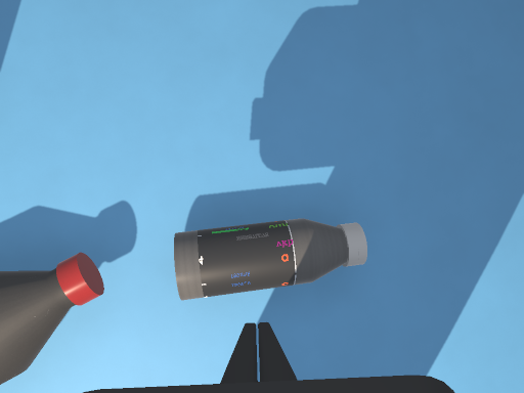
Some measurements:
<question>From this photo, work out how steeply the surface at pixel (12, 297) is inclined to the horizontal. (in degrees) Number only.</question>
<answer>34</answer>
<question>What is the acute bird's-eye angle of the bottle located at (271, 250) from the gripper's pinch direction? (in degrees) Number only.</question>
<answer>5</answer>
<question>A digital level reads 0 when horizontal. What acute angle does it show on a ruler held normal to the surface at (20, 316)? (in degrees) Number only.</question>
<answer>59</answer>
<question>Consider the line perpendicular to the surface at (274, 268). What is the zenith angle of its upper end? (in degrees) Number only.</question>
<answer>20</answer>
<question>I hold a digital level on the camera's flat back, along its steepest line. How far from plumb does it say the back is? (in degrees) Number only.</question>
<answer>81</answer>
